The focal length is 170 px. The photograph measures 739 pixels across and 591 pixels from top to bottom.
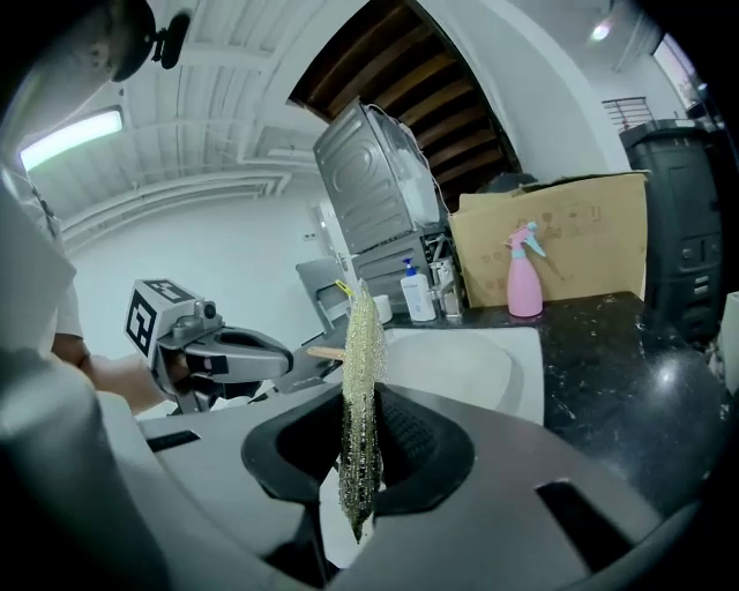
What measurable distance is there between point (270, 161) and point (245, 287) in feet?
4.96

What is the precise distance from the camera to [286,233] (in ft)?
7.31

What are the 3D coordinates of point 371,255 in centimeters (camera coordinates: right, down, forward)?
(2.8, -23.4, 100.9)

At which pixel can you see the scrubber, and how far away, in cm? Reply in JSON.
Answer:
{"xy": [360, 380], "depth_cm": 9.2}

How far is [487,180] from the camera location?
163.4 cm

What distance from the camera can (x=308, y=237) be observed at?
244.4 centimetres

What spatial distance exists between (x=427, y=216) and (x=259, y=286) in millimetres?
1988

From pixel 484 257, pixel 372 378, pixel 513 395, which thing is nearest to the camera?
pixel 372 378

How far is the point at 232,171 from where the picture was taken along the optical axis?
1.40 metres

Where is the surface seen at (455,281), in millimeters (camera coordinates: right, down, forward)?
(251, -40, 459)

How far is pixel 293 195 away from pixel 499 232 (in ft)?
9.12

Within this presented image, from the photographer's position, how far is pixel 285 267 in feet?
7.16

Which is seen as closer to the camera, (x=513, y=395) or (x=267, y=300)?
(x=513, y=395)

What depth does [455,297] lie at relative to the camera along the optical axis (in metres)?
0.46

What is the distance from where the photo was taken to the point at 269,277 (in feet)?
6.65

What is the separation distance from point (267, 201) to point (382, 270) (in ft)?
7.07

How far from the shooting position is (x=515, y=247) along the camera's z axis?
1.051 ft

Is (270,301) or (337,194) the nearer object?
(337,194)
